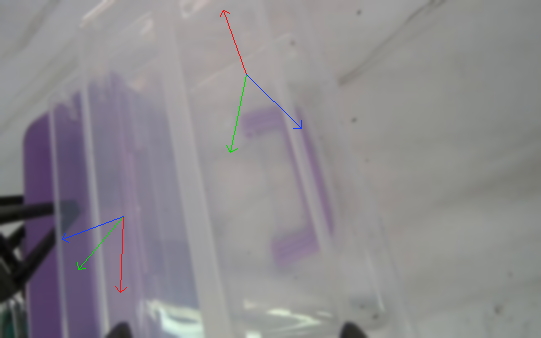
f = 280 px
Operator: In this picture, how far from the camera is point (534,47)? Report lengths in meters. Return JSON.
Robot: {"result_m": 0.213}
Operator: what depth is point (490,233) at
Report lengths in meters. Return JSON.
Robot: {"result_m": 0.202}
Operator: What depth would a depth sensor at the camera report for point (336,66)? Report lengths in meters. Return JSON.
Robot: {"result_m": 0.254}
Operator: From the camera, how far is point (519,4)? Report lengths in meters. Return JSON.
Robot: {"result_m": 0.220}
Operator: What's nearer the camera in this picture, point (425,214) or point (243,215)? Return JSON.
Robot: {"result": "point (425,214)"}
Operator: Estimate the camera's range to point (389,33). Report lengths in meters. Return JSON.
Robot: {"result_m": 0.244}
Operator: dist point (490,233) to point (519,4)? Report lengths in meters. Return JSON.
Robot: {"result_m": 0.147}
